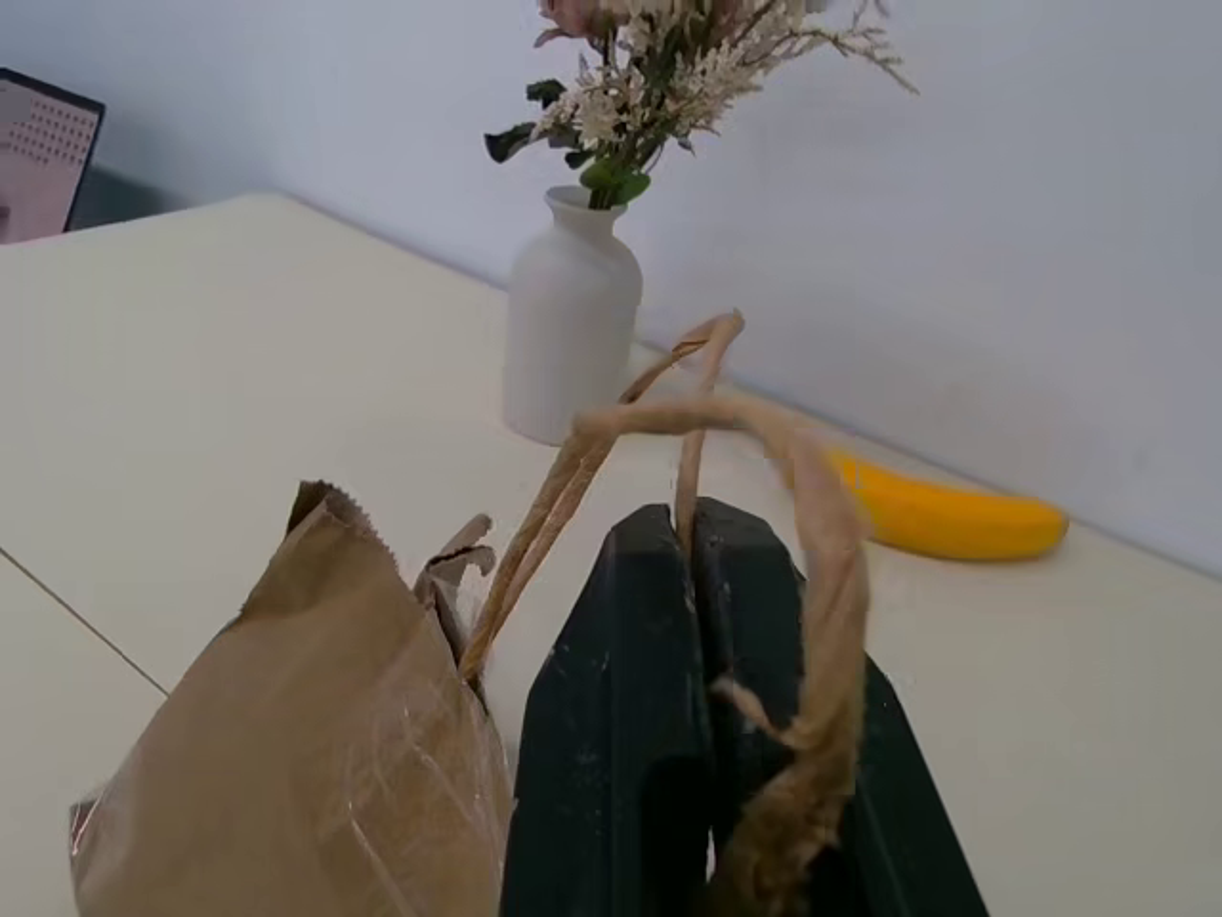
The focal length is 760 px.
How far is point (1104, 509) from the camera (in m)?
0.472
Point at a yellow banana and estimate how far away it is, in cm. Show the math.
Pixel: (948, 516)
Edge pixels: (931, 557), (949, 486)
Span in pixels = sqrt((949 - 931)**2 + (557 - 486)**2) = 73 px
True span ~ 4.1 cm
Depth = focal length * true span / span in pixels = 760 * 4.1 / 73 = 42.7 cm
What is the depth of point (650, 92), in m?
0.326
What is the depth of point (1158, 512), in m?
0.457
